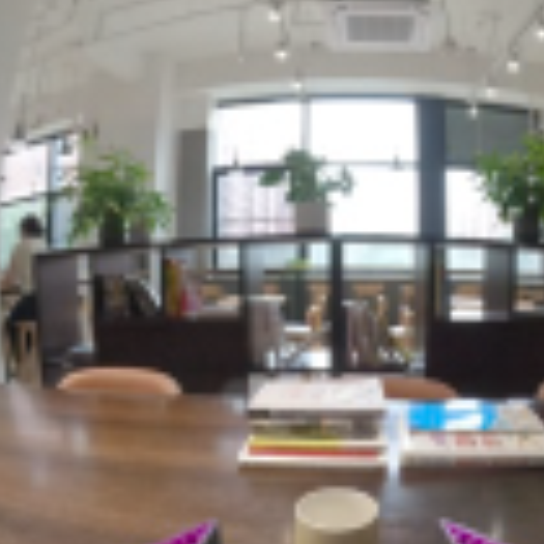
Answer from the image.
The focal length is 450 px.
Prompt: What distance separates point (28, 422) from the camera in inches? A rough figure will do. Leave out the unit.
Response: 35

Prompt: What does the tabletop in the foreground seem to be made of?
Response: Brown wood

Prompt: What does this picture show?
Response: It shows a café-like or library-like room seen from across a table, with books, a cup, plants and big windows.

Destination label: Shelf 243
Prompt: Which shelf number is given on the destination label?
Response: The label gives shelf 243.

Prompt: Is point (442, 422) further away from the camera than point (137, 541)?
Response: yep

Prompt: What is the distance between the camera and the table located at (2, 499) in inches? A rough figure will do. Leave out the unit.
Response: 21

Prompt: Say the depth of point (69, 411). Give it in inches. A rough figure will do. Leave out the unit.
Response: 39

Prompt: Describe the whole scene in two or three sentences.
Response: A brown table in a bright room holds stacks of books and a pale cup. Behind it is a dark shelf divider with green potted plants along the top, and large windows let in daylight. A person can be seen off to the left, and small lights hang from the ceiling.

